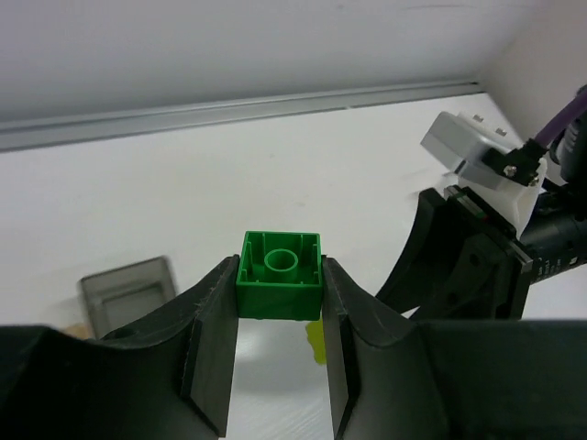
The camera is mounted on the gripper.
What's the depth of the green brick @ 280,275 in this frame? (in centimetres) 13.7 cm
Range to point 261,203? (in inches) 19.5 in
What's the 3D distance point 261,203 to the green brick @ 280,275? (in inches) 14.3 in
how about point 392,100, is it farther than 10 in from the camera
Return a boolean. true
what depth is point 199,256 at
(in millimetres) 434 mm
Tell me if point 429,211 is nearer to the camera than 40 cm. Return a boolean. true
